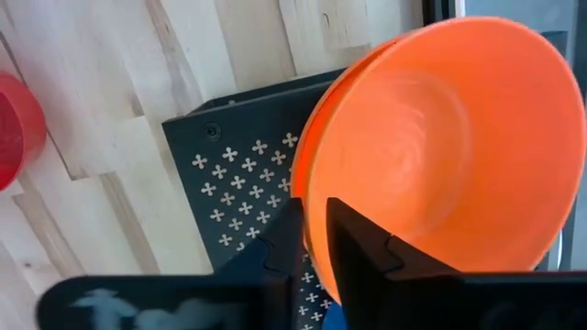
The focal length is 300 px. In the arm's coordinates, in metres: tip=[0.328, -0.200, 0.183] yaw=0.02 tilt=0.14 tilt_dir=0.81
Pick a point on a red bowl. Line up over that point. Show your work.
Red bowl: pixel (23, 128)
Where the gripper would land: (283, 134)
Error right in the picture ≈ -0.199 m
Error up in the picture ≈ 0.014 m
Picture right, in the arm's axes = (cos(yaw), sin(yaw)) = (cos(0.02), sin(0.02)) = (1.000, 0.020)
Picture up, in the arm's axes = (-sin(yaw), cos(yaw)) = (-0.020, 1.000)
Move = error right · picture right + error up · picture up = -0.199 · (1.000, 0.020) + 0.014 · (-0.020, 1.000) = (-0.199, 0.010) m
Goal = tip + move = (0.328, -0.200) + (-0.199, 0.010) = (0.129, -0.190) m
Distance to move = √((-0.199)² + 0.010²) = 0.199 m
Lined up before moving (within 0.02 m)? 0.199 ≥ 0.02, so no
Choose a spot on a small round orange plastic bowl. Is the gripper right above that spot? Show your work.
Small round orange plastic bowl: pixel (445, 142)
Where the gripper would land: (283, 134)
Error right in the picture ≈ 0.069 m
Error up in the picture ≈ 0.020 m (measured in the arm's xy plane; from this camera angle, the point appears below the landing spot)
Picture right, in the arm's axes = (cos(yaw), sin(yaw)) = (cos(0.02), sin(0.02)) = (1.000, 0.020)
Picture up, in the arm's axes = (-sin(yaw), cos(yaw)) = (-0.020, 1.000)
Move = error right · picture right + error up · picture up = 0.069 · (1.000, 0.020) + 0.020 · (-0.020, 1.000) = (0.069, 0.021) m
Goal = tip + move = (0.328, -0.200) + (0.069, 0.021) = (0.397, -0.179) m
Distance to move = √(0.069² + 0.021²) = 0.072 m
Lined up (within 0.02 m)? 0.072 ≥ 0.02, so no
